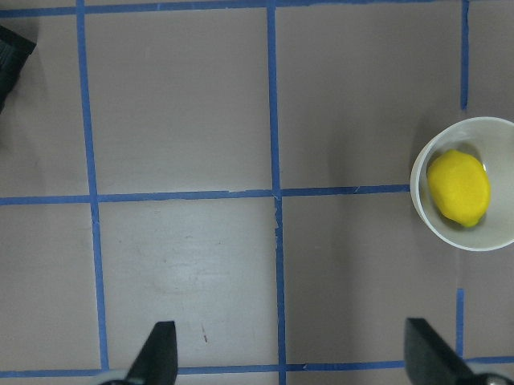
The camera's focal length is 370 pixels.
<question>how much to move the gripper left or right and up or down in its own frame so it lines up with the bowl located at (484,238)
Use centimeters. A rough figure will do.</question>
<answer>The gripper should go 25 centimeters right and 3 centimeters down.</answer>
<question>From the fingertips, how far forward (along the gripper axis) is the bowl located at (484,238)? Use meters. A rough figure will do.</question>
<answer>Looks like 0.28 meters.</answer>
